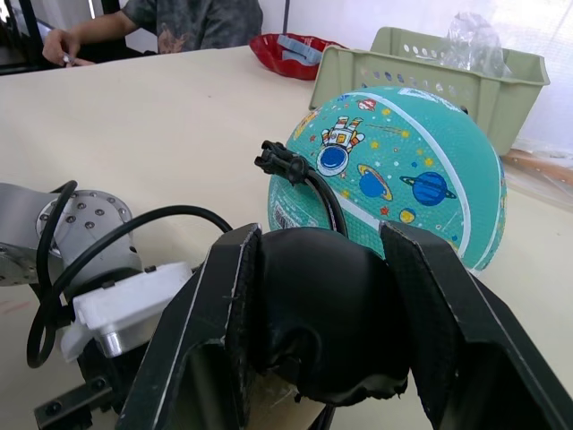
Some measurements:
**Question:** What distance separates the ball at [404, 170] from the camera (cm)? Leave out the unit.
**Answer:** 20.3

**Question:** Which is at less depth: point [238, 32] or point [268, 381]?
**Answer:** point [268, 381]

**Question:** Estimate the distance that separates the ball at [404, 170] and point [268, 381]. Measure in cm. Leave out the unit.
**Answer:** 15.3

